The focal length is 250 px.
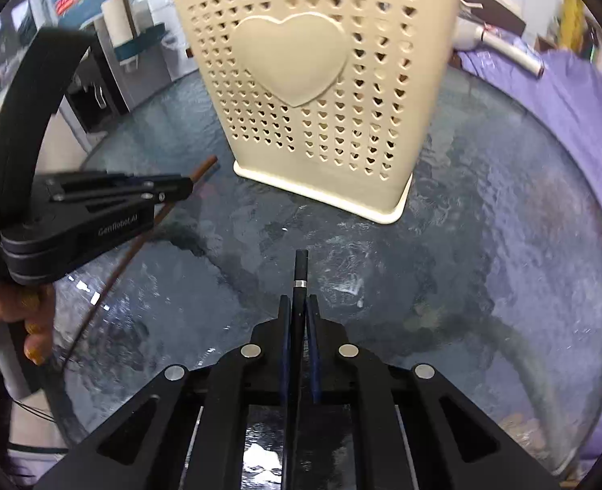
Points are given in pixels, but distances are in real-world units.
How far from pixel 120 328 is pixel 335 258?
6.06 inches

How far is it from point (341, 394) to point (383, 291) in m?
0.08

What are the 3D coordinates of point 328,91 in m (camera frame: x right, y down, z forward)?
(0.013, -0.068, 0.095)

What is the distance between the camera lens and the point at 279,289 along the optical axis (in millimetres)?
140

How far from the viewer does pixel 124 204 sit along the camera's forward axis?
0.304 ft

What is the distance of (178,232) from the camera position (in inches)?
6.58

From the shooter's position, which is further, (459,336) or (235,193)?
(235,193)

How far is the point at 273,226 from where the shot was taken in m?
0.16

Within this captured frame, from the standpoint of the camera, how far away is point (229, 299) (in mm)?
139

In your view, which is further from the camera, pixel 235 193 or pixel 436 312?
pixel 235 193

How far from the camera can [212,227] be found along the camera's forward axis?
0.17 metres

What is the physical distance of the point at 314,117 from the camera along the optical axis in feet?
0.37

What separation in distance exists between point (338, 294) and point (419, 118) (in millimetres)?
100

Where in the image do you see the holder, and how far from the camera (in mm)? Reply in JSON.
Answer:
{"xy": [316, 98], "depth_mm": 101}

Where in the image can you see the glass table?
[498, 240]

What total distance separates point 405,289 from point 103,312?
0.21 meters

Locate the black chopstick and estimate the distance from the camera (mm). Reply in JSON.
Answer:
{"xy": [299, 276], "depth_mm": 137}

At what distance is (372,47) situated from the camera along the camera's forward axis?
0.222 feet

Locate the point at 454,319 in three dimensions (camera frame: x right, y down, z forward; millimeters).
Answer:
(90, 44, 121)

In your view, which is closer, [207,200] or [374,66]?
[374,66]
